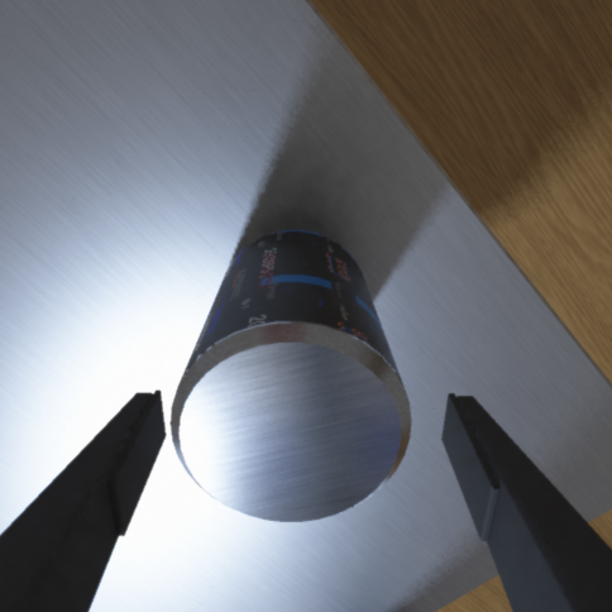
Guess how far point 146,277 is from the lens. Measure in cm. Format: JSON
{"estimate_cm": 23.9}
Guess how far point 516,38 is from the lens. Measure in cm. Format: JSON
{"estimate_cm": 76.1}
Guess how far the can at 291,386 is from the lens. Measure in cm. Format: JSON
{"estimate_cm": 13.6}
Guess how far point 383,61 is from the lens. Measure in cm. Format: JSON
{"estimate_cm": 77.2}
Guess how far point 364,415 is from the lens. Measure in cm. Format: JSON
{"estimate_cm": 14.0}
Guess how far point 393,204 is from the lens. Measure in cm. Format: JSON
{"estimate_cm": 22.5}
